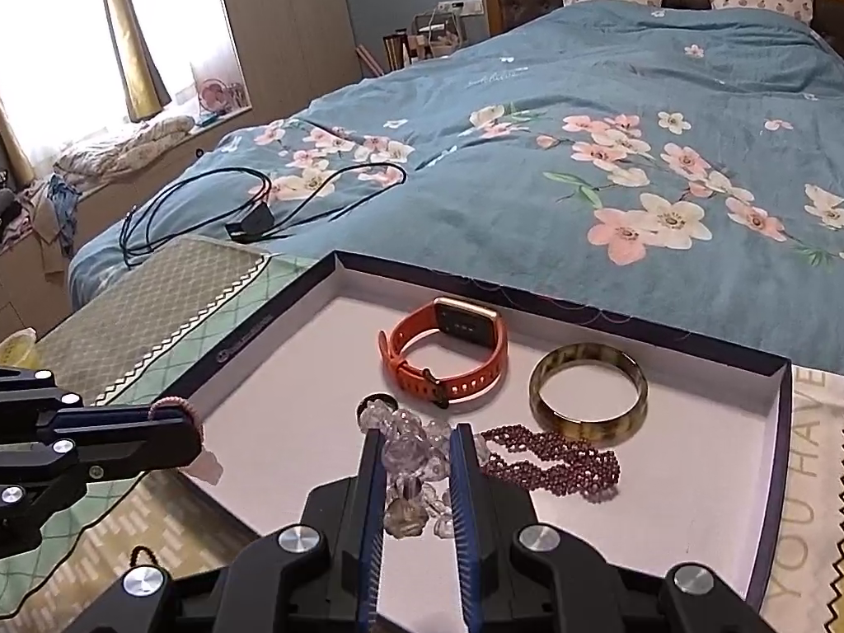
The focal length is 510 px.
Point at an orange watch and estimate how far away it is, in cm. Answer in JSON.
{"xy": [463, 320], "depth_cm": 28.8}
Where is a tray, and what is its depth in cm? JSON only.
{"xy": [280, 387], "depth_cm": 29.7}
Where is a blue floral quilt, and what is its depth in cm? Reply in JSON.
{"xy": [701, 171], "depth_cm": 61.3}
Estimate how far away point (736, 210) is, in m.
0.509
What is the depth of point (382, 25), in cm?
252.0
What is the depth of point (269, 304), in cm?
31.8
